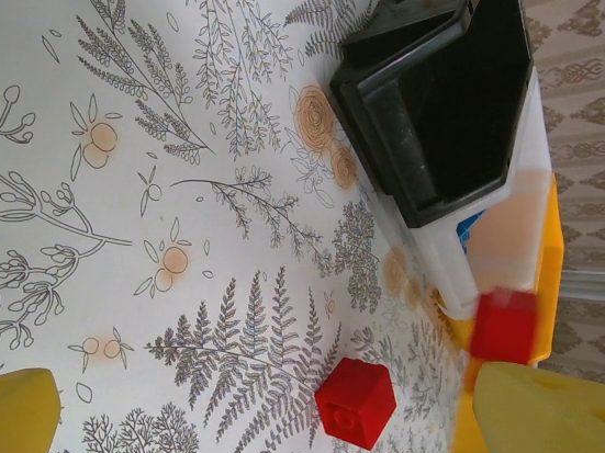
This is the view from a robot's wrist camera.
Splitting the picture with one vertical line so the red lego at 355,398 and the red cube at 506,316 land on different sides, which side gets the red cube at 506,316: right or left? Format: JSON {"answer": "right"}
Does a rightward nudge carry the red cube at 506,316 away from the centre or toward the centre of the image? Format: JSON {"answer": "away from the centre"}
Ranking the objects by how close they appear to the image's bottom edge, closest first, does the red cube at 506,316 rank above the red lego at 355,398? Format: JSON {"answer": "no"}
After applying np.flipud to the image, which would appear higher, the red cube at 506,316 or the red lego at 355,398? Format: JSON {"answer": "the red lego"}
